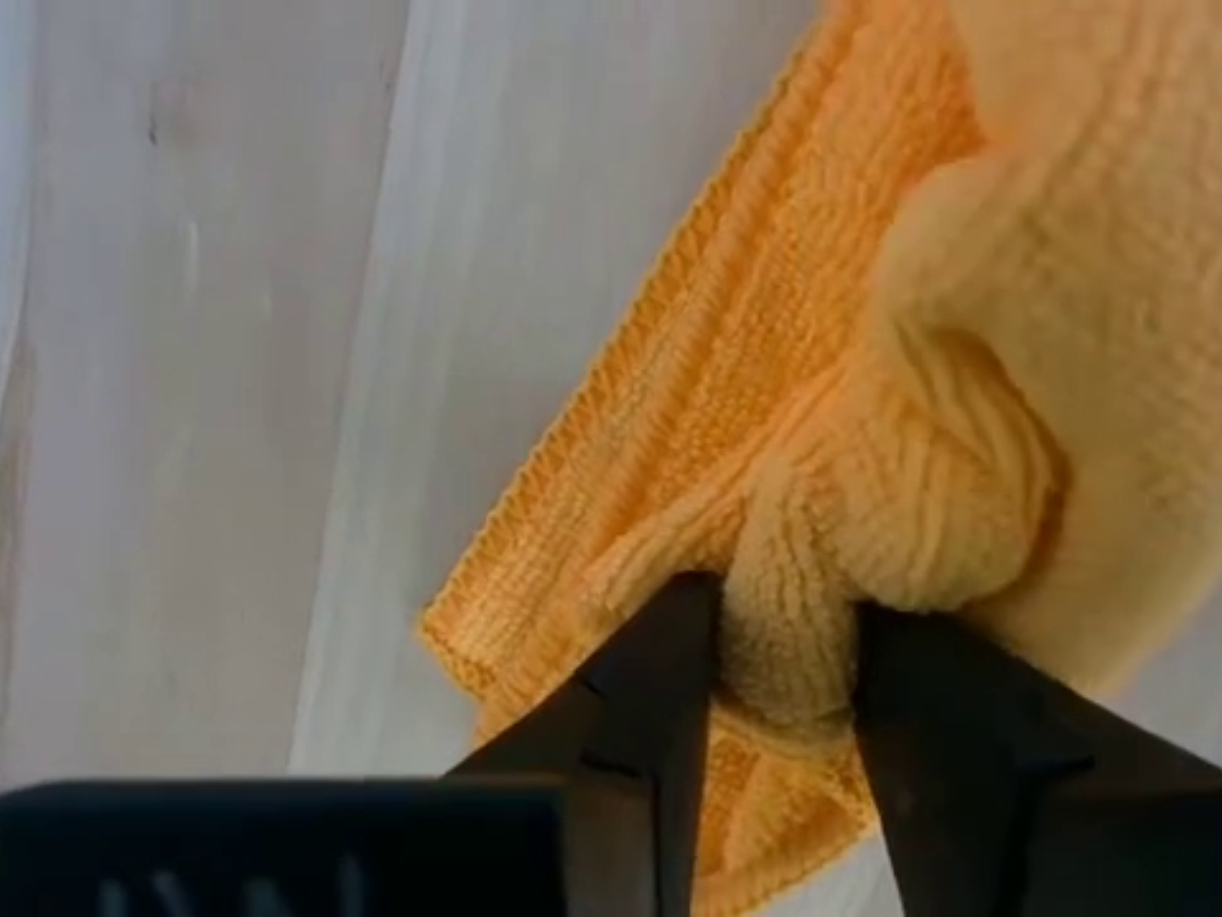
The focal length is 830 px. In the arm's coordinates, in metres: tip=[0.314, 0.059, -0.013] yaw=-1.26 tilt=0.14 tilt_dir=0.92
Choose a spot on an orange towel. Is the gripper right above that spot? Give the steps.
Orange towel: pixel (958, 393)
Where the gripper would land: (773, 610)
Gap right in the image ≈ 0.021 m
Gap up in the image ≈ 0.031 m
Image right, in the arm's axes = (cos(yaw), sin(yaw)) = (cos(-1.26), sin(-1.26)) = (0.306, -0.952)
Image up, in the arm's axes = (-sin(yaw), cos(yaw)) = (0.952, 0.306)
Move = gap right × image right + gap up × image up = 0.021 × (0.306, -0.952) + 0.031 × (0.952, 0.306) = (0.036, -0.011) m
Goal = tip + move = (0.314, 0.059) + (0.036, -0.011) = (0.350, 0.048) m
Distance to move = √(0.036² + (-0.011)²) = 0.038 m
Lined up (within 0.02 m)? 0.038 ≥ 0.02, so no
